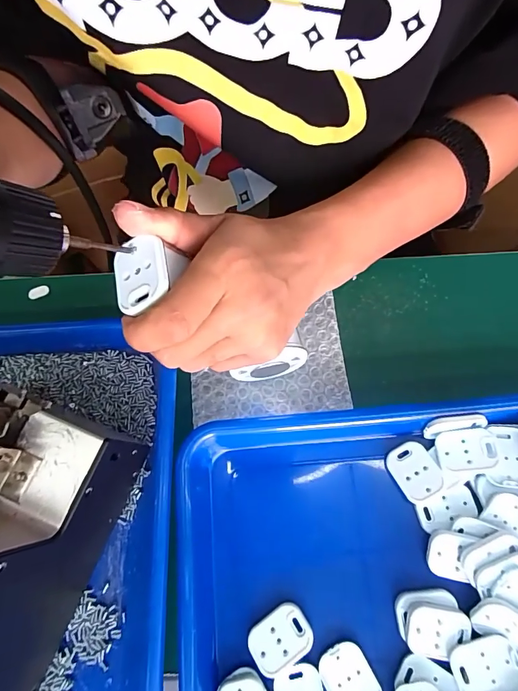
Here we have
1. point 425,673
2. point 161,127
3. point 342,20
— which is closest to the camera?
point 342,20

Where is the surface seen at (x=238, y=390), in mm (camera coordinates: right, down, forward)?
(-16, 35, 313)

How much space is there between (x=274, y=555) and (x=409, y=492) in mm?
103

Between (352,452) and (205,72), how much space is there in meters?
0.269

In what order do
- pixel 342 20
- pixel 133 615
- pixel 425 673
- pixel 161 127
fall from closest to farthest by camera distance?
pixel 342 20 → pixel 425 673 → pixel 133 615 → pixel 161 127

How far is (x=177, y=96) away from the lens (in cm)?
24.5

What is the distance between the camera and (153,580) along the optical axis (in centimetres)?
25.4

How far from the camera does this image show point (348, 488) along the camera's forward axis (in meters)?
0.287

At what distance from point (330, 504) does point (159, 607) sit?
128mm

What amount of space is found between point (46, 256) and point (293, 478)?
22.1cm

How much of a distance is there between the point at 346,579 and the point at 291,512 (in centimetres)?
5.5

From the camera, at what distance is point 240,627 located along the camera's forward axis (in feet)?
0.864

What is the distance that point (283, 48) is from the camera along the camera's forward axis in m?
0.218

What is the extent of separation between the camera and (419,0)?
183mm

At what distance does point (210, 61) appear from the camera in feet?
0.753

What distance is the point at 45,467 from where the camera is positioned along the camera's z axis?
22.5 cm

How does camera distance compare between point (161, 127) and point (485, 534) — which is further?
point (161, 127)

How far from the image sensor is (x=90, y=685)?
260 millimetres

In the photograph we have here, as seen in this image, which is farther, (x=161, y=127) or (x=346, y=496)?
(x=161, y=127)

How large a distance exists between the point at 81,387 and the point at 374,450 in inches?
9.23

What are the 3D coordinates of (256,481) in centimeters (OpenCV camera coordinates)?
(-0.1, 10.0, 29.5)

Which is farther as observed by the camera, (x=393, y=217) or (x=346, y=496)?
(x=346, y=496)

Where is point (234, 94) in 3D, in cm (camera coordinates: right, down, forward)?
(-1.5, -15.4, 24.3)
